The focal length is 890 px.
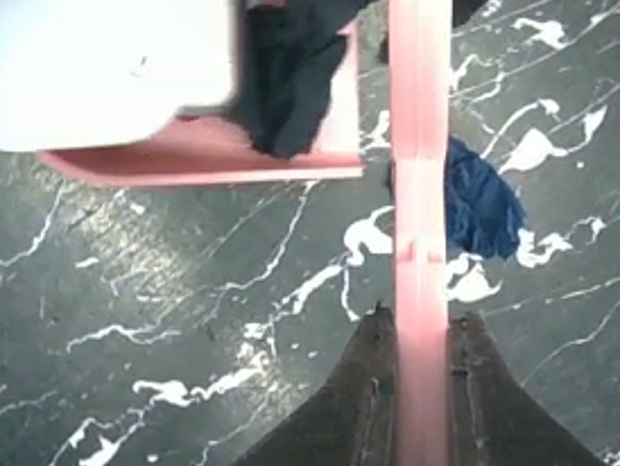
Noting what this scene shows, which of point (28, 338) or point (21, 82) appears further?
point (28, 338)

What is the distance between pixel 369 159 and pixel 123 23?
205 millimetres

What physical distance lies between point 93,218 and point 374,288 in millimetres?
113

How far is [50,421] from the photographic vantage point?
36.9cm

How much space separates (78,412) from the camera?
1.211ft

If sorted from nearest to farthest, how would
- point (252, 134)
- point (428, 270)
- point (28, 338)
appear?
point (428, 270) → point (252, 134) → point (28, 338)

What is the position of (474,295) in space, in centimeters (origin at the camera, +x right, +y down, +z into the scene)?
(7.0, 2.6, 37.1)

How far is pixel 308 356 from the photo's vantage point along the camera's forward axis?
37.2 cm

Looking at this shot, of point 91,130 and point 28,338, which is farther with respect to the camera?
point 28,338

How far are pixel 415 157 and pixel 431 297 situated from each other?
2.3cm

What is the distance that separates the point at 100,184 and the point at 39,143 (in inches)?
7.77

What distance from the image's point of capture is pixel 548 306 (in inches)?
14.81

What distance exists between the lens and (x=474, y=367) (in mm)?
114

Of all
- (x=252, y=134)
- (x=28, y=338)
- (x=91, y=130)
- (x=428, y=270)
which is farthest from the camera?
(x=28, y=338)

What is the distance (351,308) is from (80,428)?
0.118 m

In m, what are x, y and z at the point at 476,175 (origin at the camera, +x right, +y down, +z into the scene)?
(0.066, -0.023, 0.345)

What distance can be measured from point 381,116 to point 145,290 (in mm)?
114

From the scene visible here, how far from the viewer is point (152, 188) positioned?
13.77 inches

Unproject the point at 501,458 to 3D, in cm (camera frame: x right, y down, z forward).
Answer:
(1.9, 2.2, 8.6)

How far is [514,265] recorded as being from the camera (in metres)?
0.370

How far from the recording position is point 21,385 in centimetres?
36.4

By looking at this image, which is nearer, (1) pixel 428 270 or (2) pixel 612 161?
(1) pixel 428 270

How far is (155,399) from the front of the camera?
0.371 metres
